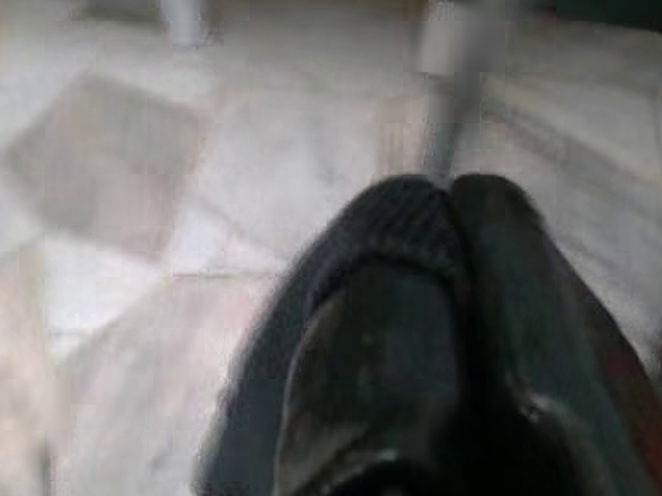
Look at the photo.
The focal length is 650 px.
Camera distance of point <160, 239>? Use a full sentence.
Seen from the camera, point <160, 239> lies at a depth of 87.1cm.
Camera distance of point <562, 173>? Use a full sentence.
Seen from the camera, point <562, 173> lies at a depth of 92.0cm.
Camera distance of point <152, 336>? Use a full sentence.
Seen from the camera, point <152, 336> lies at a depth of 80.6cm.
